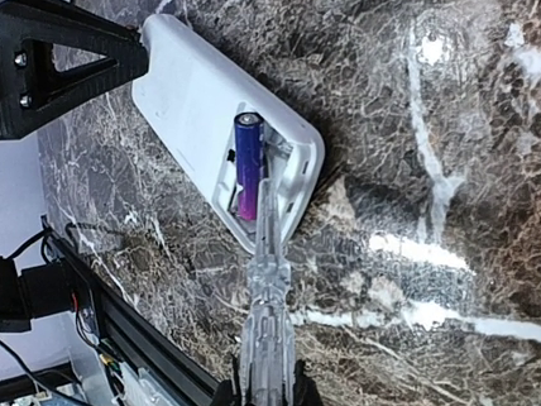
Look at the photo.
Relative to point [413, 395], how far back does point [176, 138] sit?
0.057 m, approximately.

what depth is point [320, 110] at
0.145 m.

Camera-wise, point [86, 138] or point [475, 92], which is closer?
Point [475, 92], it seems.

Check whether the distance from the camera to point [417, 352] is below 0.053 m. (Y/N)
N.

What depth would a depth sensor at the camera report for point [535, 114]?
I'd say 0.090 m.

